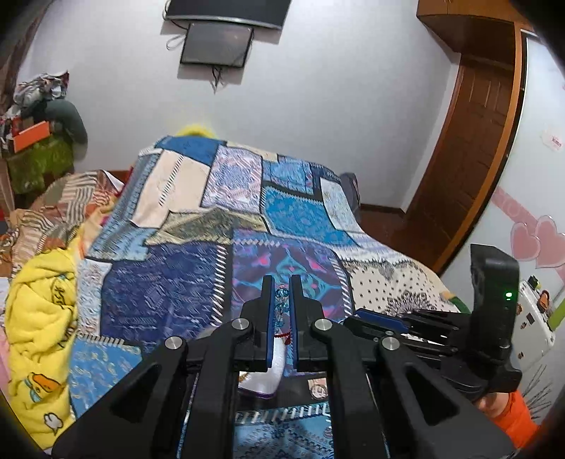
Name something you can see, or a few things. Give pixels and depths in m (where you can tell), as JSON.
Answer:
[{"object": "patchwork bedspread", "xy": [184, 275], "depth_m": 0.280}, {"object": "wooden door", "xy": [473, 148]}, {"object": "yellow blanket", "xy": [39, 311]}]

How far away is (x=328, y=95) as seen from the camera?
1.31m

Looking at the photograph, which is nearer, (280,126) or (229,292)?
(229,292)

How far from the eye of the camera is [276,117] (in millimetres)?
1345

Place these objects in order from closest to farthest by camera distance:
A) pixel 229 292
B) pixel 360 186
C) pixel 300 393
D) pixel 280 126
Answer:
1. pixel 300 393
2. pixel 229 292
3. pixel 280 126
4. pixel 360 186

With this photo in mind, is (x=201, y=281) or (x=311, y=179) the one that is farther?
(x=311, y=179)

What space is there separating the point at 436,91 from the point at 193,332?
2462 millimetres

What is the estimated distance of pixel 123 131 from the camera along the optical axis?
107.0cm

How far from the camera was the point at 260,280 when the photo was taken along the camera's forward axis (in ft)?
1.03

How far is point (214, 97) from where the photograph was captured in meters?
1.16

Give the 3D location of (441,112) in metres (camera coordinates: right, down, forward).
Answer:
(1.601, -1.163, 1.530)

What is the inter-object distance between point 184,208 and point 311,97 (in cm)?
124.5

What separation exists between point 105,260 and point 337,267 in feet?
1.40

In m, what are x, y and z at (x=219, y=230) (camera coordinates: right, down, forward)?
(-0.118, 0.006, 0.387)

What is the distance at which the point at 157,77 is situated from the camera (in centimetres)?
94.5

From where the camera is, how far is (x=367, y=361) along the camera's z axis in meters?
0.06

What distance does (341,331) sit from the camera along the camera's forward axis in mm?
75

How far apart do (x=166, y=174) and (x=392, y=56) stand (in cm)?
182.2
